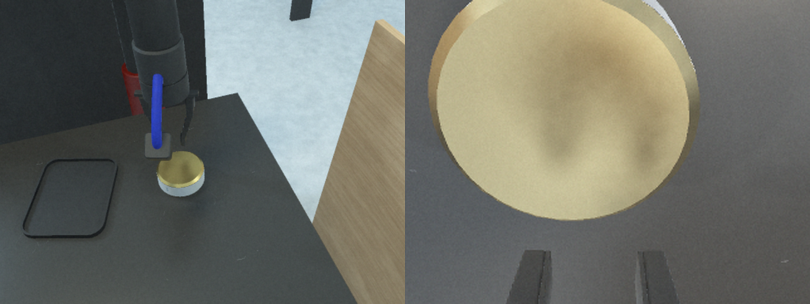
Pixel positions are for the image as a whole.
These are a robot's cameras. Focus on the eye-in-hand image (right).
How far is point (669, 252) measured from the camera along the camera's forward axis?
0.203 meters

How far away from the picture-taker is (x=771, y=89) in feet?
0.515

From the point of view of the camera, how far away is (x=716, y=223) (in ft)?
0.633

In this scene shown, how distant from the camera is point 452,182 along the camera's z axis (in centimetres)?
18.1

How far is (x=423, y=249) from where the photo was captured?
0.202 meters

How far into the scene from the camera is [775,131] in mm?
166

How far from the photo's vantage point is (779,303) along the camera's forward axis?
0.734 feet

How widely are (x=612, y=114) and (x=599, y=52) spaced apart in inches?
0.78

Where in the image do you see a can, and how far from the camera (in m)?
(565, 92), 0.120 m

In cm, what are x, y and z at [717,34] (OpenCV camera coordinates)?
(4.0, -4.2, 14.6)

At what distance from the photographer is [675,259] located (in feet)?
0.675

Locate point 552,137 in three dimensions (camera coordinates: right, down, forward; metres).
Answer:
(-0.017, -0.004, 0.128)
